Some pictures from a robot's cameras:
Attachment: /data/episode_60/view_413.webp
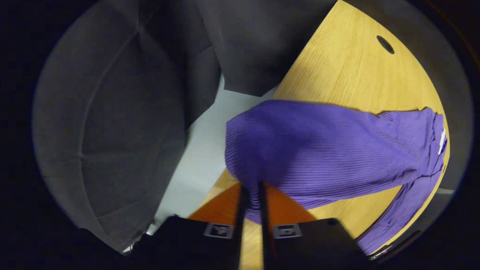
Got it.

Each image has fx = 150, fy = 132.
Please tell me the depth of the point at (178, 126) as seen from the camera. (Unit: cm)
55.2 cm

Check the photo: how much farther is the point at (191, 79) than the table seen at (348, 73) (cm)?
39.3 cm

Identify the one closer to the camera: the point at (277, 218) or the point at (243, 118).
the point at (277, 218)

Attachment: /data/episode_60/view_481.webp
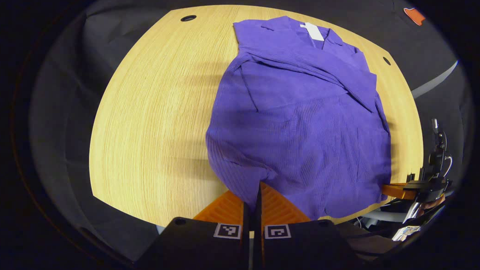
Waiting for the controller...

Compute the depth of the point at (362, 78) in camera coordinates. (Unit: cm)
26.9 cm

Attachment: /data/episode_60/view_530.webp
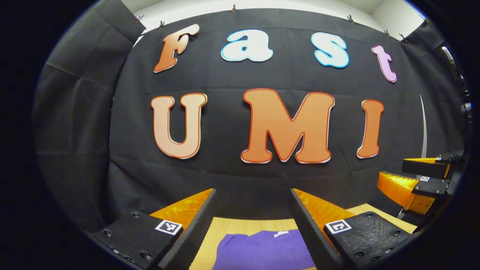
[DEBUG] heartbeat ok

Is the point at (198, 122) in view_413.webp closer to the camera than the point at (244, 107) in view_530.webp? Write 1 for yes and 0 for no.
0

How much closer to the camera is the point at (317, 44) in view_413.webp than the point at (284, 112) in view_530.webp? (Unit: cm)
42.8 cm

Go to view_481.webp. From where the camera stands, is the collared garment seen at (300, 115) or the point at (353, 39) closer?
the collared garment seen at (300, 115)

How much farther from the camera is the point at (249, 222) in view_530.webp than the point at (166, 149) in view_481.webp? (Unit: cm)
39.3 cm

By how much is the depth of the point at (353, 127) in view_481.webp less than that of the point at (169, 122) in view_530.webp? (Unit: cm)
39.4 cm

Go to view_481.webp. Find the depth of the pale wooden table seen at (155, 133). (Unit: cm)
25.7 cm

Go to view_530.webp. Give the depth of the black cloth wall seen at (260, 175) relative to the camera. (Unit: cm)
60.5 cm

